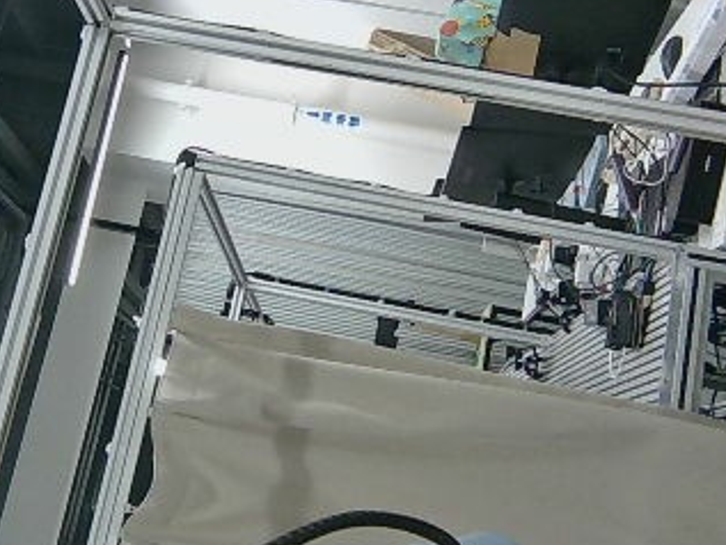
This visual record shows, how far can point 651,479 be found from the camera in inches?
72.96

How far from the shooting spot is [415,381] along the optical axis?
1.882 meters

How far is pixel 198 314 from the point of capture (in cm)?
191.5

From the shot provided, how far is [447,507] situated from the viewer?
186.3 centimetres

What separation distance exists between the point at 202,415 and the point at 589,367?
39.95 inches

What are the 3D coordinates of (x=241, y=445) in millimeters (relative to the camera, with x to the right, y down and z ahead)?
(-215, 305, 1873)

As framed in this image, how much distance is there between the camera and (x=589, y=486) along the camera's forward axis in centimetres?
185.7

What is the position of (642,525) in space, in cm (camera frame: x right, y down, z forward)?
(46.9, 42.6, 185.0)

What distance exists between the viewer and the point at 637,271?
86.50 inches

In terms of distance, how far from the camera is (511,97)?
1362 mm

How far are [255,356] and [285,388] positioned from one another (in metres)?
0.079

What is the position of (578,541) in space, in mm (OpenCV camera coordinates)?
(361, 454, 1847)

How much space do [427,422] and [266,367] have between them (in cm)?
29.6

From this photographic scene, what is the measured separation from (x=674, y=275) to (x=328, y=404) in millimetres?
668

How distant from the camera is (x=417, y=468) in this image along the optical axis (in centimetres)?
186.9

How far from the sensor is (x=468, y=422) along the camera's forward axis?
1864mm
